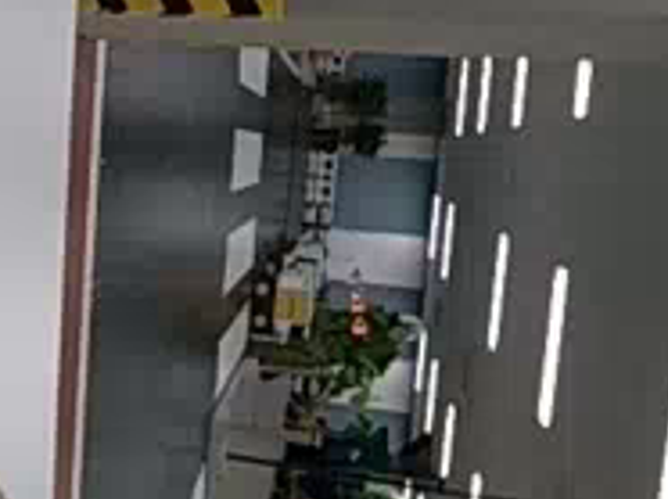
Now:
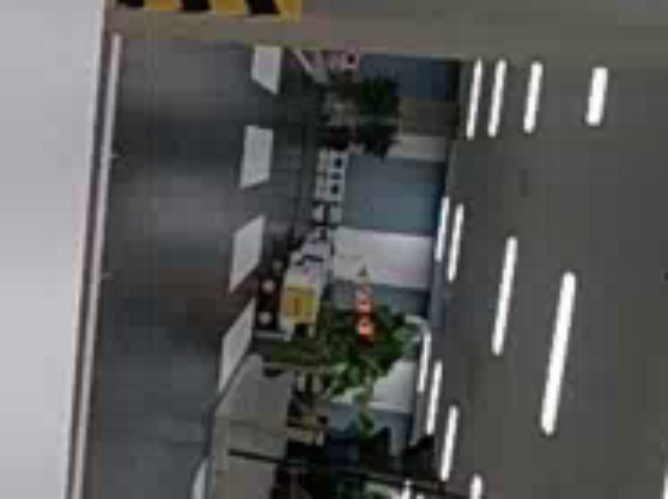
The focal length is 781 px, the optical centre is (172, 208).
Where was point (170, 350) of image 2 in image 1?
[167, 355]
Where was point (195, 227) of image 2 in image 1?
[186, 233]
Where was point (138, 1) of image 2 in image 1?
[120, 5]
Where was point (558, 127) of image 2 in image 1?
[545, 122]
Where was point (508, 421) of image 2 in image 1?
[505, 417]
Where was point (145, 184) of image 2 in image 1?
[134, 191]
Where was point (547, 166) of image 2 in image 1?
[535, 162]
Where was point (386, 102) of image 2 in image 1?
[374, 102]
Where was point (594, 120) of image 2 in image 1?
[580, 114]
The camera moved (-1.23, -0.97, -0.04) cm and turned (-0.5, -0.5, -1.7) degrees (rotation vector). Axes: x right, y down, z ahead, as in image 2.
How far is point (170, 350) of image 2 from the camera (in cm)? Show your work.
In image 1: (167, 355)
Lens distortion: small
Without the rotation = (167, 355) rotated by (0.5, 0.5, 1.7) degrees = (170, 348)
Disparity in y = 348 - 350 = -2 px, too small to triangulate
Depth: about 473.7 cm
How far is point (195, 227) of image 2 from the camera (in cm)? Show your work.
In image 1: (186, 233)
Lens distortion: small
Without the rotation = (186, 233) rotated by (0.5, 0.5, 1.7) degrees = (192, 227)
Disparity in x = 192 - 195 = -3 px, too small to triangulate
Depth: about 506.8 cm
